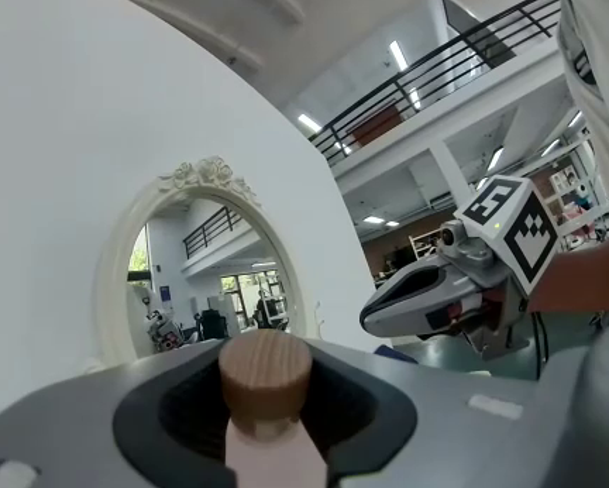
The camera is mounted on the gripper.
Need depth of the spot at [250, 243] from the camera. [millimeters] 589
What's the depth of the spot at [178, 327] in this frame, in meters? 0.342
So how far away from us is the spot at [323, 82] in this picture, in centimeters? 383.5
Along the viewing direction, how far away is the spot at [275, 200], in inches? 28.3
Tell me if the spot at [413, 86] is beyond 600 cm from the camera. No.
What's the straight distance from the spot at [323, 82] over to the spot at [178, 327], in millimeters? 4988
